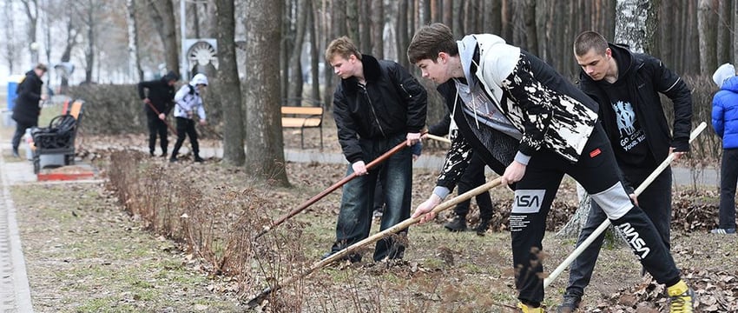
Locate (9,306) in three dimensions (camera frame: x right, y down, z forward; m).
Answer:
(-2.34, 0.98, 6.36)

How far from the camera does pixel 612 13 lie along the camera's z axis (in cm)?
1452

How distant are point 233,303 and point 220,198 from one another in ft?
3.71

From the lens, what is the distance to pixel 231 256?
6.61 meters

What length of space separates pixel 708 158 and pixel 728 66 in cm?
564

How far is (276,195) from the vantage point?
41.0 feet

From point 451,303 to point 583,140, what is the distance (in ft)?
3.80

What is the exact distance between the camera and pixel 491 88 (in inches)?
186

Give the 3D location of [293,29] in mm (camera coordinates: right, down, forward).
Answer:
(-2791, -4641, 35844)

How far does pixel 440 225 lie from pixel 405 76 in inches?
123

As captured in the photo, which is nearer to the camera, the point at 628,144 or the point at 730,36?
the point at 628,144

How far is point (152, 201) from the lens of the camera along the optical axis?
9703 mm

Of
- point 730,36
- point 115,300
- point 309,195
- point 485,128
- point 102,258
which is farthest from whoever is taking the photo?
point 730,36

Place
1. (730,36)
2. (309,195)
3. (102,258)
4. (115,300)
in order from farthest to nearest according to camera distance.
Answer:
(730,36) → (309,195) → (102,258) → (115,300)

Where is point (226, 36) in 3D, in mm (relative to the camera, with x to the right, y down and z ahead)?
(-2425, -2027, 16562)

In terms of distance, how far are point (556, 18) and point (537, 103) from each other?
84.8 ft

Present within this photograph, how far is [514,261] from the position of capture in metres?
5.14

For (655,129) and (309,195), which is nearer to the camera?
(655,129)

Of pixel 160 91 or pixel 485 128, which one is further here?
pixel 160 91

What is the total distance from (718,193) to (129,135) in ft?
57.9

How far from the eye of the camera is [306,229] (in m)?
9.43

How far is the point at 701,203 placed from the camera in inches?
417

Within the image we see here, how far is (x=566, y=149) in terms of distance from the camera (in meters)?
4.70
